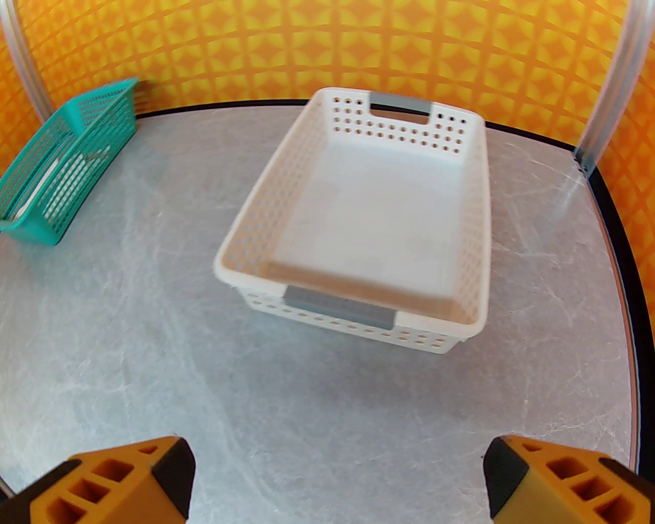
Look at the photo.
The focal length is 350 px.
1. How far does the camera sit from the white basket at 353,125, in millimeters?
Estimated at 418 millimeters.
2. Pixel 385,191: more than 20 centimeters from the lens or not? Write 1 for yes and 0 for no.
1
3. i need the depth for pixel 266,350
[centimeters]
About 30.8 centimeters from the camera.
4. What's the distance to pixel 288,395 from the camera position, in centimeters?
28.8 centimeters.
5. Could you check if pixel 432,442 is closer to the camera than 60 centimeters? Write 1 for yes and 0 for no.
1
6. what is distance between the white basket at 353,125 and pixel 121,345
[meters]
~0.391 meters
